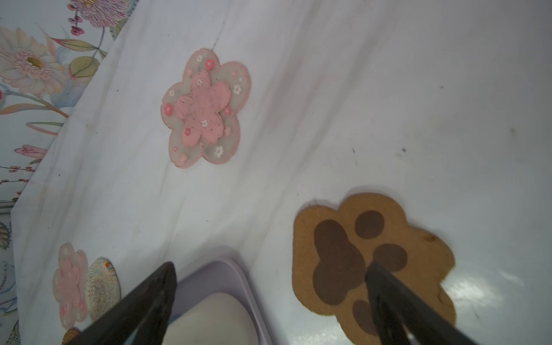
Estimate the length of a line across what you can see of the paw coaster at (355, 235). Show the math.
Physical size ≈ 12.8 cm
Edge pixels: (293, 288), (448, 247)
Size in pixels = √((448 − 293)² + (288 − 247)²) = 160 px
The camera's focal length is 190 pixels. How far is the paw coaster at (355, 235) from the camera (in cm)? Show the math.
Depth = focal length × physical size / size in pixels = 190 × 12.8 / 160 = 15.2 cm
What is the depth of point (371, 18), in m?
0.174
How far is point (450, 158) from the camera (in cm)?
14.4
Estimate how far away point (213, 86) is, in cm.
25.3
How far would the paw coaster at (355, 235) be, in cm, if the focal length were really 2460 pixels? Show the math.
Depth = focal length × physical size / size in pixels = 2460 × 12.8 / 160 = 196.8 cm
